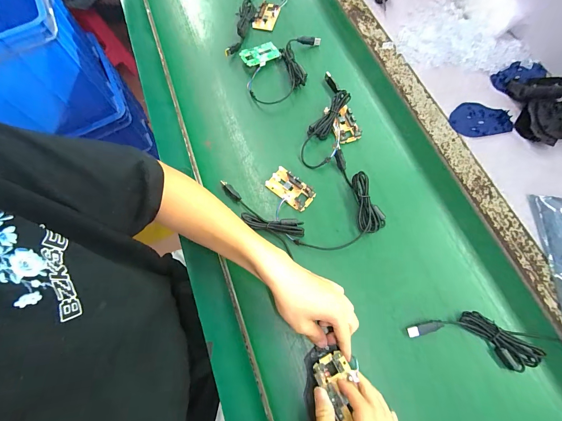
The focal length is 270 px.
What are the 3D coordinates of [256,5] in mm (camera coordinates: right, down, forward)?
(-56, -473, 635)

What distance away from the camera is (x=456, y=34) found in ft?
1.85

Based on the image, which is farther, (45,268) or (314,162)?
(314,162)

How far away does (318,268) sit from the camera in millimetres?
419

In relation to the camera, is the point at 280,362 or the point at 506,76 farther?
the point at 506,76

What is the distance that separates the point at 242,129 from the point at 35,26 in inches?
26.45

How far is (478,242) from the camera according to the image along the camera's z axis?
42.9 centimetres

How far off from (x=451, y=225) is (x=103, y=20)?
189.4 cm

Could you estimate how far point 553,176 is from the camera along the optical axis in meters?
0.46

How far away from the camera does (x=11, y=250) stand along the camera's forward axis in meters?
0.20

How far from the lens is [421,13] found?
0.61 meters

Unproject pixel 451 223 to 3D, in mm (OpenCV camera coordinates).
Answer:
(272, 20, 441)

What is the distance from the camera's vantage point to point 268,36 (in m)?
0.60

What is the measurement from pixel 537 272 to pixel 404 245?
0.20 meters

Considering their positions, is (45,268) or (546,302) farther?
(546,302)

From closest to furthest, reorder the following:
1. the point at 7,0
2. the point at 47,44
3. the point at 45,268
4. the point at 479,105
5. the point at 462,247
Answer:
the point at 45,268
the point at 462,247
the point at 479,105
the point at 47,44
the point at 7,0

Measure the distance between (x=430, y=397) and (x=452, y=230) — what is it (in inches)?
9.43

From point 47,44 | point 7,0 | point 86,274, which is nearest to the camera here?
point 86,274

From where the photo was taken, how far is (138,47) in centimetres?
59.6

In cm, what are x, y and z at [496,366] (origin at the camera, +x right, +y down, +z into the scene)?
(29.5, 21.4, 37.6)

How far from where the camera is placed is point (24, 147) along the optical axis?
235 mm

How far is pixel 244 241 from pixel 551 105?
0.62 meters

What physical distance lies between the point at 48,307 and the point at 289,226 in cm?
29.0
